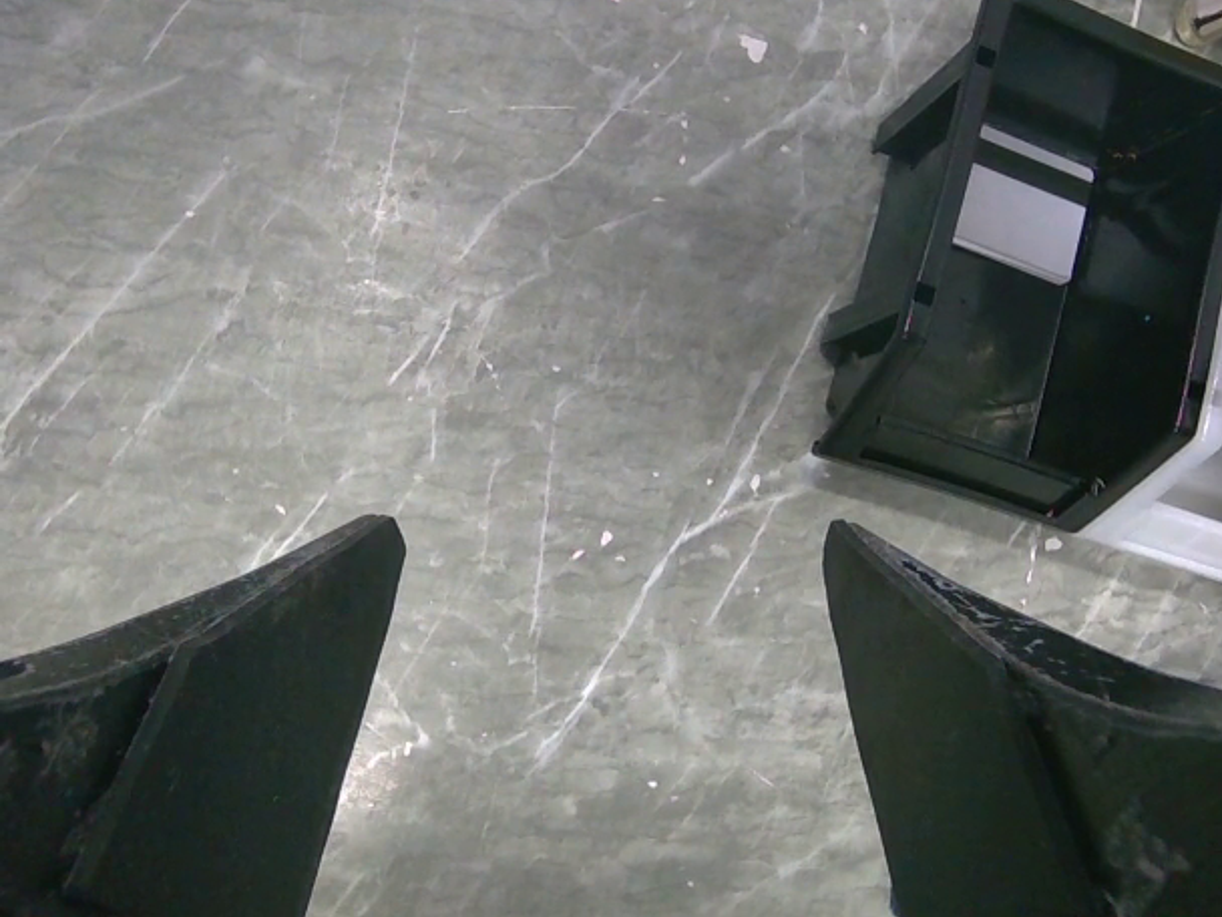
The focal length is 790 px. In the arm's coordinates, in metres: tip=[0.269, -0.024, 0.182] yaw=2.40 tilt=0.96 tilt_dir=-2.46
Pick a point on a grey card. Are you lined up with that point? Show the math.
Grey card: at (1026, 226)
Going straight down, the gripper lands at: (566, 521)
Gap right in the image ≈ 0.205 m
Gap up in the image ≈ 0.131 m
Image right, in the arm's axes = (cos(yaw), sin(yaw)) = (cos(2.40), sin(2.40)) = (-0.737, 0.675)
Image up, in the arm's axes = (-sin(yaw), cos(yaw)) = (-0.675, -0.737)
Move = gap right × image right + gap up × image up = 0.205 × (-0.737, 0.675) + 0.131 × (-0.675, -0.737) = (-0.240, 0.042) m
Goal = tip + move = (0.269, -0.024) + (-0.240, 0.042) = (0.029, 0.018) m
Distance to move = √((-0.240)² + 0.042²) = 0.244 m
Lined up (within 0.02 m)? 0.244 ≥ 0.02, so no
